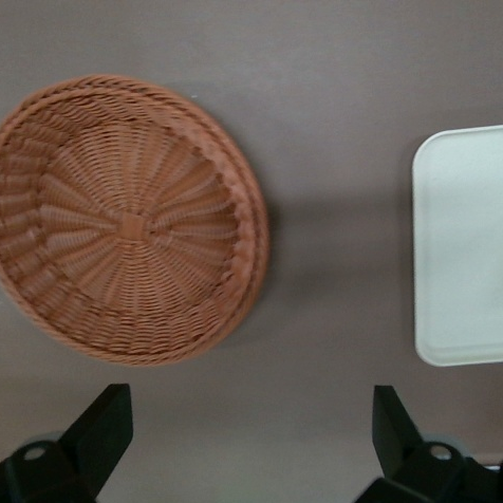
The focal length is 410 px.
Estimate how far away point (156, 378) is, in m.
0.517
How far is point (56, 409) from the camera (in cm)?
53.8
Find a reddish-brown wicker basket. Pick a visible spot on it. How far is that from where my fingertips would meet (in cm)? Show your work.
Where the fingertips would meet: pixel (255, 390), depth: about 16.3 cm
Reddish-brown wicker basket: pixel (122, 216), depth: about 43.8 cm
Ahead = object depth - fingertip depth = 43.8 - 16.3 = 27.5 cm
Right of the fingertips: about -16.3 cm
Down from the fingertips: about -9.9 cm
Straight-line distance = sqrt(ahead^2 + right^2 + down^2) = sqrt(27.5^2 + (-16.3)^2 + (-9.9)^2) = 33.5 cm
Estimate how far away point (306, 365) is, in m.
0.502
